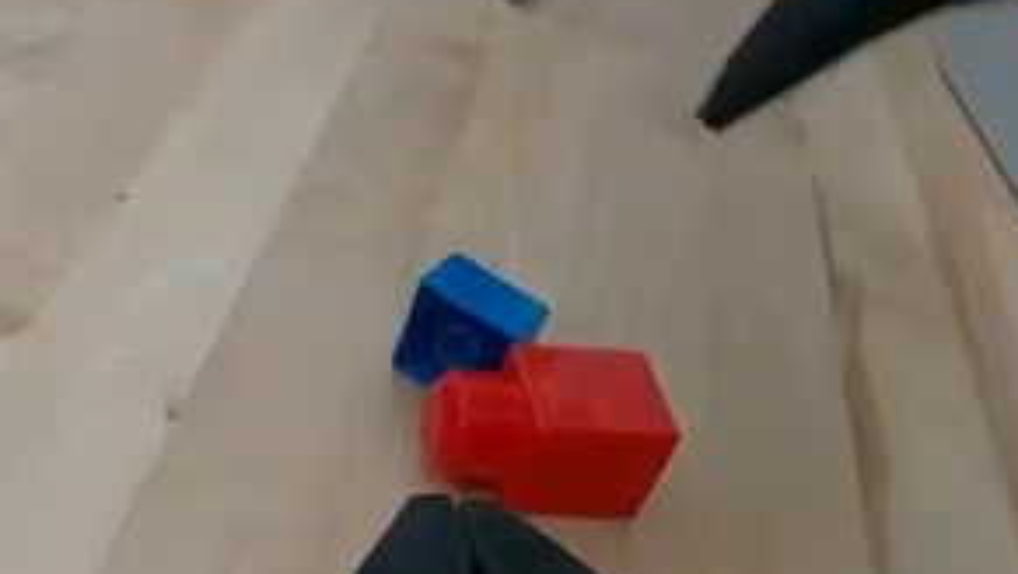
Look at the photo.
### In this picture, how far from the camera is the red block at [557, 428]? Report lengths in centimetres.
From where the picture was taken, the red block at [557, 428] is about 27.0 cm away.

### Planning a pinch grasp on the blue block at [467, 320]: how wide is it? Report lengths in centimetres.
The true width of the blue block at [467, 320] is 2.7 cm.

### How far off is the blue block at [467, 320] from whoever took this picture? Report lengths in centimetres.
The distance between the lens and the blue block at [467, 320] is 29.8 cm.

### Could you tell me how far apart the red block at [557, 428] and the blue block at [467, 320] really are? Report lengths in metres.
The distance of the red block at [557, 428] from the blue block at [467, 320] is about 0.043 m.

